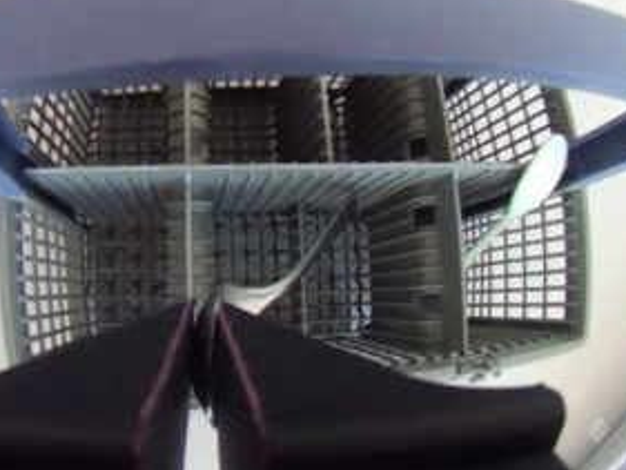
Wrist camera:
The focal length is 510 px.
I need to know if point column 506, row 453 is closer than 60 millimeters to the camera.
yes
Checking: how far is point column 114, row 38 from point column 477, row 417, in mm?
71 millimeters
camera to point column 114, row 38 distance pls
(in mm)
69 millimeters
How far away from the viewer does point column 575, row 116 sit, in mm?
350 millimeters
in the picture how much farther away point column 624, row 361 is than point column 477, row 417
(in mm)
291 millimeters
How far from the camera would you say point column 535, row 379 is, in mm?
316 millimeters
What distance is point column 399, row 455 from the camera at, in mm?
45 millimeters
